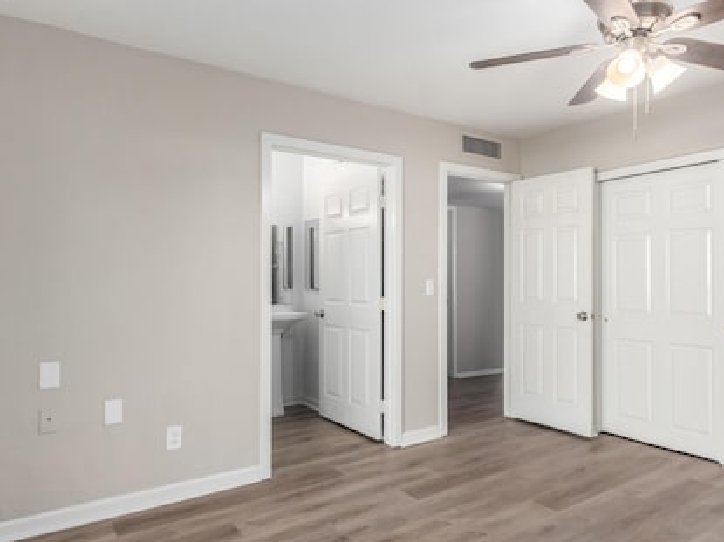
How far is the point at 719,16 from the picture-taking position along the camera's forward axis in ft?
6.13

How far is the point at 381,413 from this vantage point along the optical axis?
403cm

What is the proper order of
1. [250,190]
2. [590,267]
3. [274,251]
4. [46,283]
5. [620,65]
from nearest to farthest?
1. [620,65]
2. [46,283]
3. [250,190]
4. [590,267]
5. [274,251]

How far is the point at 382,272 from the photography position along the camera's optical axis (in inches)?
160

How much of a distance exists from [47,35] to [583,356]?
13.1ft

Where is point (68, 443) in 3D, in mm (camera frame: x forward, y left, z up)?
(2821, 1482, -882)

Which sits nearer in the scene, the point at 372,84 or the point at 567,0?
the point at 567,0

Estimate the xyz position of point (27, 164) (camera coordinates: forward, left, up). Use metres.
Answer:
(2.77, 1.64, 0.52)

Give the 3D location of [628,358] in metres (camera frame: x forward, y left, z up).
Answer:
(3.93, -2.07, -0.67)

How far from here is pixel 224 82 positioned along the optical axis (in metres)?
3.30

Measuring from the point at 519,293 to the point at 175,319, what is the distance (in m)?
2.88

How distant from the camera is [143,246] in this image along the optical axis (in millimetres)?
3034

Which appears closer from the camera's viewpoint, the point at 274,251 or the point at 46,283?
the point at 46,283

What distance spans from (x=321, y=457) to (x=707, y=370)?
273 centimetres

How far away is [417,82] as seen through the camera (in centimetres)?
343

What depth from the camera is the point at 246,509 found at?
294 centimetres

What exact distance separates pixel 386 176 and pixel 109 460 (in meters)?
2.56

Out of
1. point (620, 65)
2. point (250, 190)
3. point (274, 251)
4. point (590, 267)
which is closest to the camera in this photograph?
point (620, 65)

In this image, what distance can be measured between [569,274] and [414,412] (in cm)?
167

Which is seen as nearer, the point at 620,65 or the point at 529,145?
the point at 620,65

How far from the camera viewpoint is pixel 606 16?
6.37 ft

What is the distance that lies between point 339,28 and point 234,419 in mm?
2309

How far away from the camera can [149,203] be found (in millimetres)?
3057
